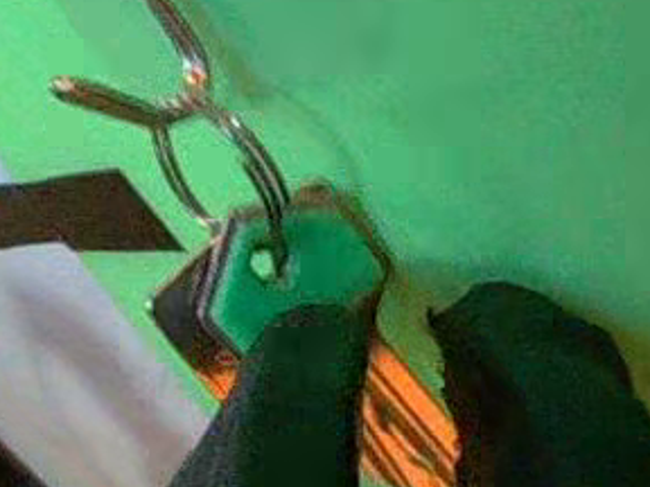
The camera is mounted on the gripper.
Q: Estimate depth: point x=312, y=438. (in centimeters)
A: 7.1cm.
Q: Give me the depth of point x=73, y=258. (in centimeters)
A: 19.9cm.
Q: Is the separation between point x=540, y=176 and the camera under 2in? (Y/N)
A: N.
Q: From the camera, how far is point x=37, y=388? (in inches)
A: 14.9in.
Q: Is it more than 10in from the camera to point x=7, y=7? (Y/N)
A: N.
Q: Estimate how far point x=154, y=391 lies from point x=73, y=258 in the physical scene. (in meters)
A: 0.055m.
